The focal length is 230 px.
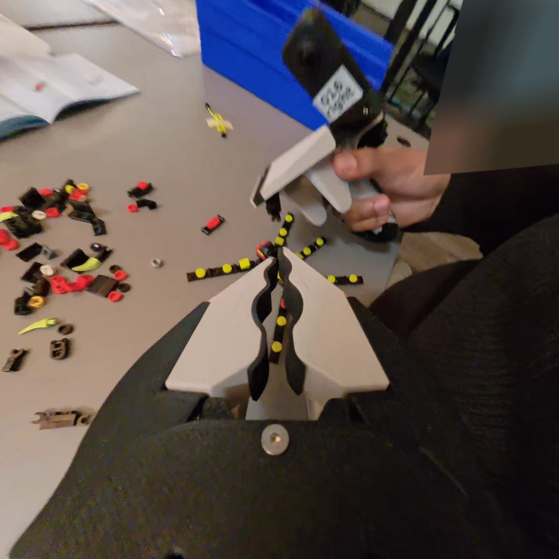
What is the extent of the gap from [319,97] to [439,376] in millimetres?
267

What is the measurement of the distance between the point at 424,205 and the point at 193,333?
241mm

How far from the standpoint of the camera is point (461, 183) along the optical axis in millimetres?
231

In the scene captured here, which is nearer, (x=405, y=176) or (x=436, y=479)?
(x=436, y=479)

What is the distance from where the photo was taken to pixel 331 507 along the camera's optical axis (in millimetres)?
41

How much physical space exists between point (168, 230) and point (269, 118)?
0.922 ft

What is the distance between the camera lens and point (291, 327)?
21.5 centimetres

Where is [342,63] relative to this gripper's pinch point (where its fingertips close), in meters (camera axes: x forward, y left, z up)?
(0.052, -0.055, 0.174)

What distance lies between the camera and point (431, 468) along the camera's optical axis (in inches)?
1.82

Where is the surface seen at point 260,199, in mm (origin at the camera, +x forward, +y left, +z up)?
(157, 13, 53)

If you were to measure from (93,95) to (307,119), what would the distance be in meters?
0.300

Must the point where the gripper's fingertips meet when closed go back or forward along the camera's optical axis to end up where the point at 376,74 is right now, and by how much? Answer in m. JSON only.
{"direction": "forward", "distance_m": 0.307}

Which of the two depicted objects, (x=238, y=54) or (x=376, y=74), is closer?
(x=238, y=54)

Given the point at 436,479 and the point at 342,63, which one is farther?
the point at 342,63

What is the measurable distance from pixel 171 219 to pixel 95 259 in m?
0.077

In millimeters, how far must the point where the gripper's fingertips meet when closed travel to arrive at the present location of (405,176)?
137

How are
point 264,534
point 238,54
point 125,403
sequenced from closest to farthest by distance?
point 264,534 < point 125,403 < point 238,54

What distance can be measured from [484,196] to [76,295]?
0.375 meters

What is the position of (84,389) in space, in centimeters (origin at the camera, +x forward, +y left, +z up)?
(15.5, 12.8, -7.2)

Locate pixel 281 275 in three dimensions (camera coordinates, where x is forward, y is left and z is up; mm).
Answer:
(131, -1, 2)

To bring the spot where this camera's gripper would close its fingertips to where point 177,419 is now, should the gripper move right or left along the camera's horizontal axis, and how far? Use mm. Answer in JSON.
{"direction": "left", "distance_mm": 25}

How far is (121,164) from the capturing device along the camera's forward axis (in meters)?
0.256

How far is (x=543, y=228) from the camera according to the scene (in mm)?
172

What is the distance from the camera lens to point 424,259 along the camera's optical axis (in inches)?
57.74

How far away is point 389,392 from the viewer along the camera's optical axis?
6.4cm

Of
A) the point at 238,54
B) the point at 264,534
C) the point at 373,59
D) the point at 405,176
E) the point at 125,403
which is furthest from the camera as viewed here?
the point at 373,59

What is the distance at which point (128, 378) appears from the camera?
66 millimetres
